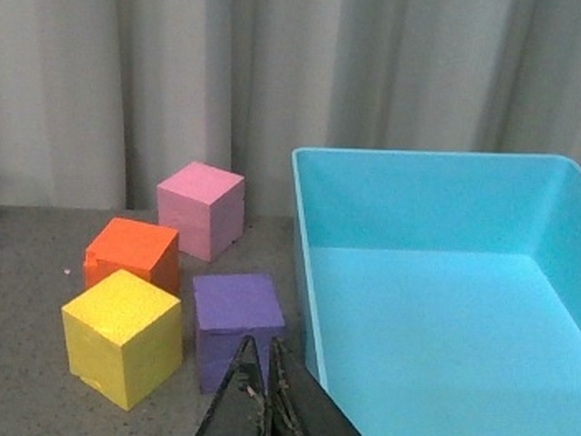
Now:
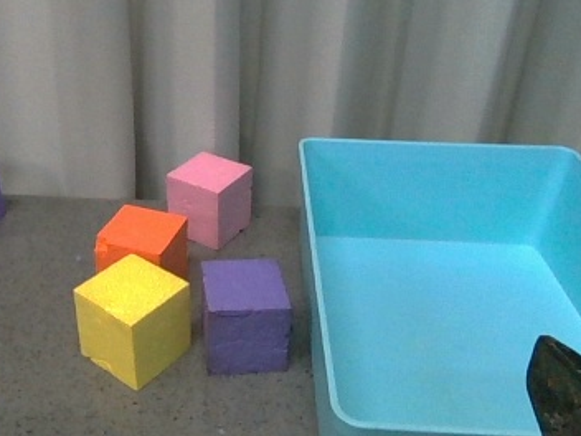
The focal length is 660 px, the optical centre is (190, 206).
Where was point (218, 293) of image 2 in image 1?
[210, 310]
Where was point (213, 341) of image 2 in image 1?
[205, 359]
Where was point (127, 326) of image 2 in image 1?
[117, 345]
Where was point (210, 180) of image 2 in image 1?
[202, 191]
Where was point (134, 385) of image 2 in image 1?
[124, 405]
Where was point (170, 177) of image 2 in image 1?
[161, 188]
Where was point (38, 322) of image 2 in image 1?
[26, 339]
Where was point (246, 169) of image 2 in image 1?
[239, 179]
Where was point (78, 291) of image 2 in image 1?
[66, 309]
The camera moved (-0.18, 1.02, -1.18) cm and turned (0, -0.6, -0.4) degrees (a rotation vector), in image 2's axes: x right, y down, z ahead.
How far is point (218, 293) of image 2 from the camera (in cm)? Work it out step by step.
Same point in image 1: (210, 310)
Lens distortion: small
Without the rotation = (210, 310) rotated by (0, 0.6, 0.4) degrees = (216, 310)
Shift in y = 310 - 293 = 17 px
Pixels from centre = 310 - 206 = 104 px
Depth = (focal length * move down - pixels from centre * move ahead) / shift = (660 * 1.02 - 104 * (-1.18)) / 17 = (673.2 - (-122.72)) / 17 = 795.92 / 17 = 46.8 cm
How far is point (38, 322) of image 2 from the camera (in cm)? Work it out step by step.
Same point in image 1: (26, 339)
Lens distortion: small
Without the rotation = (26, 339) rotated by (0, 0.6, 0.4) degrees = (32, 338)
Shift in y = 338 - 322 = 16 px
Pixels from centre = 338 - 206 = 132 px
Depth = (focal length * move down - pixels from centre * move ahead) / shift = (660 * 1.02 - 132 * (-1.18)) / 16 = (673.2 - (-155.76)) / 16 = 828.96 / 16 = 51.8 cm
